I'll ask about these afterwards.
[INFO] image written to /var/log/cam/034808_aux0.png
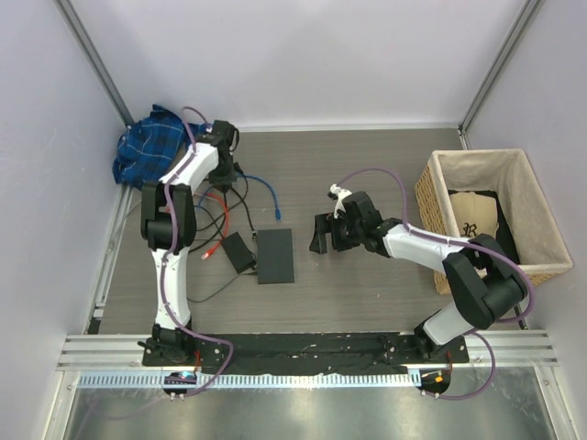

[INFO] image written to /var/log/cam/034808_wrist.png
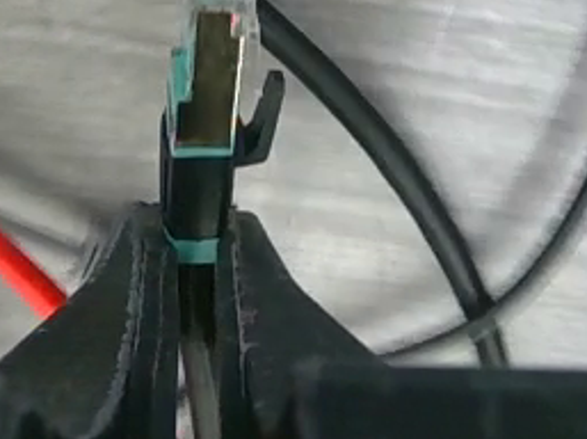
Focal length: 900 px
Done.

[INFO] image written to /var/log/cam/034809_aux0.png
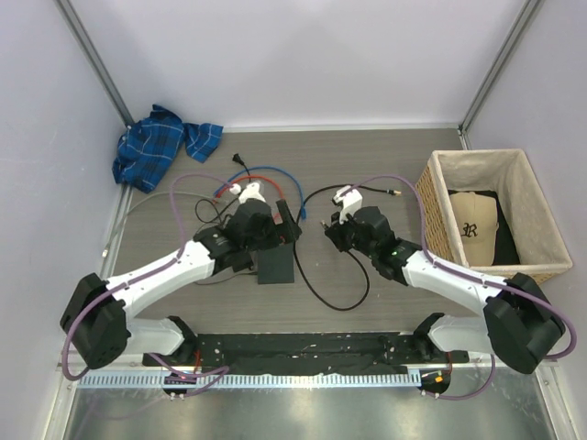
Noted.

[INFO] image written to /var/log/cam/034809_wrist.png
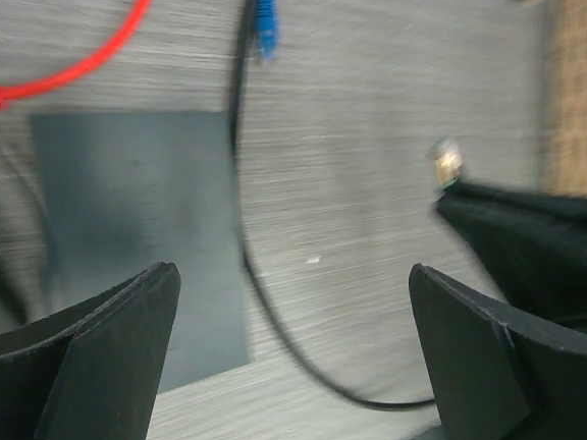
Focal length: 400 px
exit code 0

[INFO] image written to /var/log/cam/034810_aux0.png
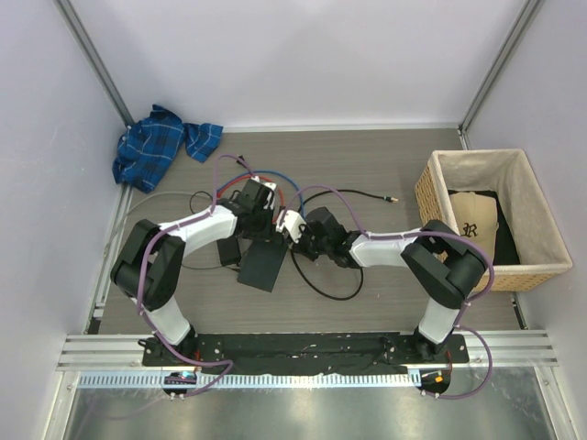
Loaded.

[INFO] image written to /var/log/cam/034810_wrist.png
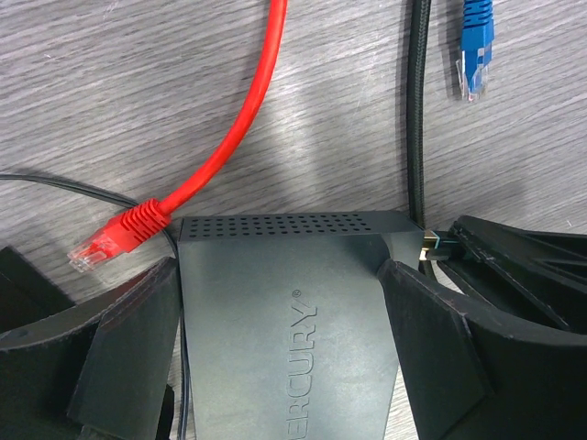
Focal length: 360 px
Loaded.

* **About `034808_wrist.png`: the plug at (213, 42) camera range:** 0.108 m
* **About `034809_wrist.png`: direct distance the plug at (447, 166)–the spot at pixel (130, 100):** 0.179 m
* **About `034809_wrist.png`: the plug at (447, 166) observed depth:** 0.203 m
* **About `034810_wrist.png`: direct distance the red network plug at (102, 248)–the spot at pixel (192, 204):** 0.039 m
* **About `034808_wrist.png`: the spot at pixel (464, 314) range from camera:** 0.193 m
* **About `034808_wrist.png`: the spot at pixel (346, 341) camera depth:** 0.088 m
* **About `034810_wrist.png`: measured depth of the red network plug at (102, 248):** 0.142 m
